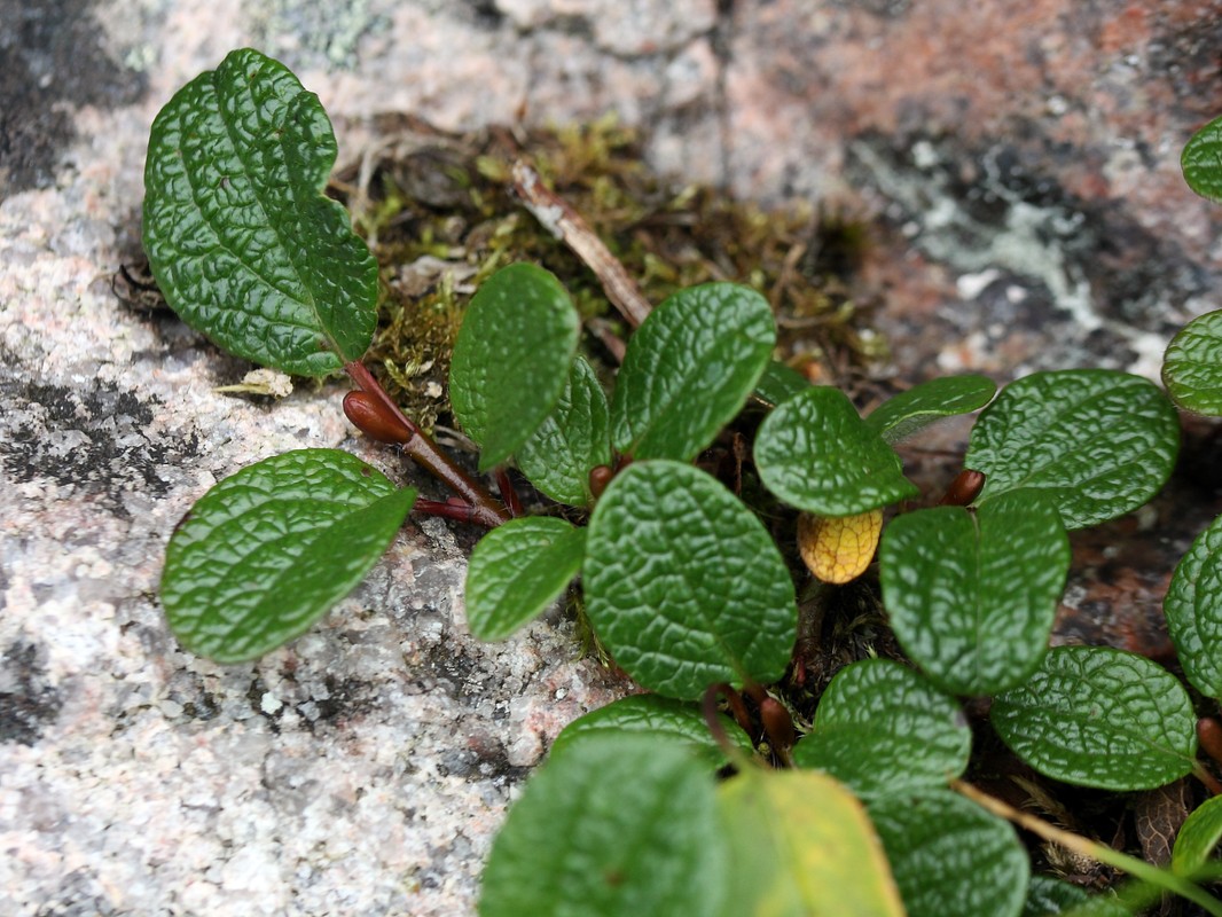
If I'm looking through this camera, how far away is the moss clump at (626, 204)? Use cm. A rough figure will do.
roughly 18 centimetres
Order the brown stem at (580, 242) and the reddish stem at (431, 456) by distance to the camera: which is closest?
the reddish stem
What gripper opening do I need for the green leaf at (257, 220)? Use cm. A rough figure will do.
roughly 2 centimetres
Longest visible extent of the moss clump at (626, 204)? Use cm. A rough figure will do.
roughly 6 centimetres
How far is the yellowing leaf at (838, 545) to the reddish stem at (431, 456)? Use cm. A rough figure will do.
roughly 4 centimetres
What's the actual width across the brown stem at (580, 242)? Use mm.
roughly 3 millimetres
